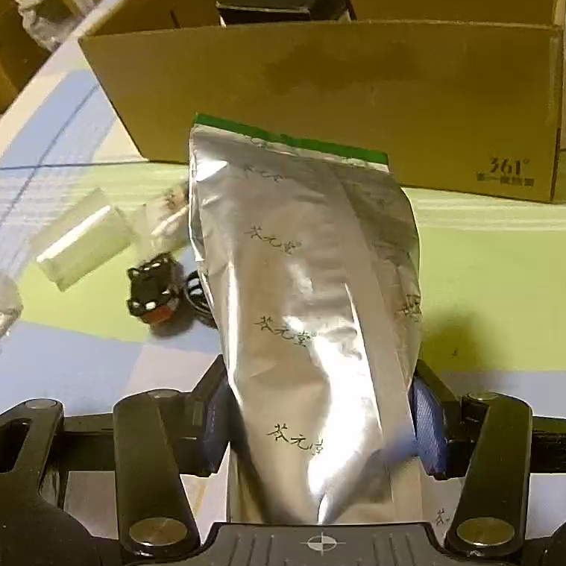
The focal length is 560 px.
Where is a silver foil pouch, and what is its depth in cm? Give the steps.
Location: (303, 234)
Edge pixels: (217, 322), (419, 314)
Size in the image = √((419 - 217)² + (322 - 314)²) = 202 px
Physical size ≈ 4.9 cm
Depth = focal length × physical size / size in the image = 560 × 4.9 / 202 = 13.6 cm
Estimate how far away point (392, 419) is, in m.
0.118
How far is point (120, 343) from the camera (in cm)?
34.0
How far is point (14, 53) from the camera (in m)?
1.157
